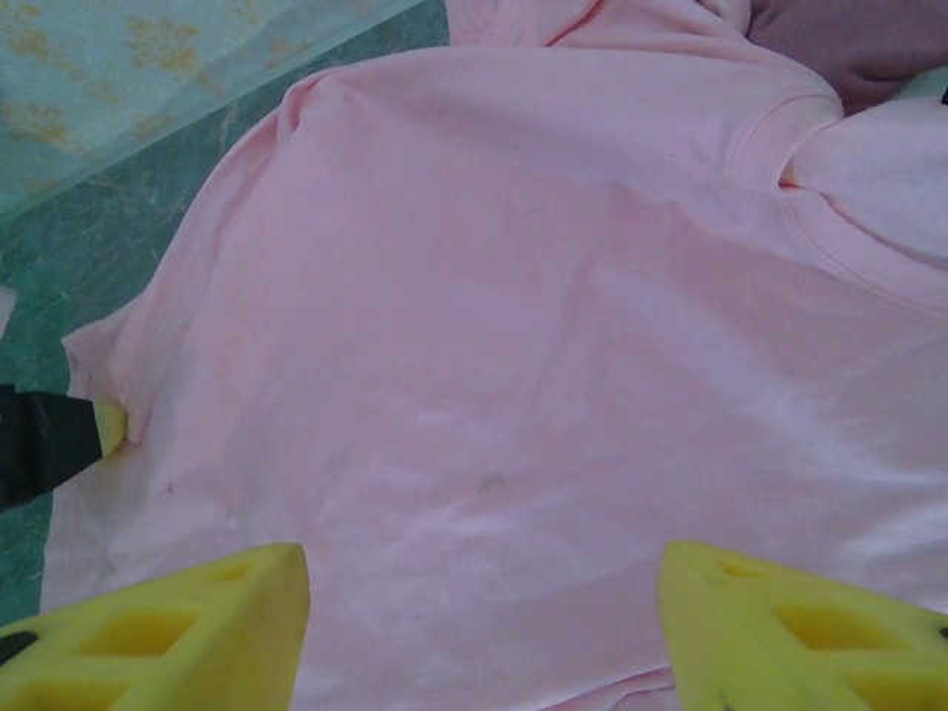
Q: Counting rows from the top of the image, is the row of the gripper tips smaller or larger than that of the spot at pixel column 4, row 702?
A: The row number is smaller for the gripper tips.
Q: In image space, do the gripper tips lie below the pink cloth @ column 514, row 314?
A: Yes.
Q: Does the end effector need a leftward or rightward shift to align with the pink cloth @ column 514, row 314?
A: The answer is right.
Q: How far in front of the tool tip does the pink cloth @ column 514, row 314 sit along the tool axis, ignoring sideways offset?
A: 0.209 meters forward.
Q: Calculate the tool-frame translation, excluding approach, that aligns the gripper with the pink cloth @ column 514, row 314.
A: The gripper should go 0.017 meters right and 0.042 meters down.
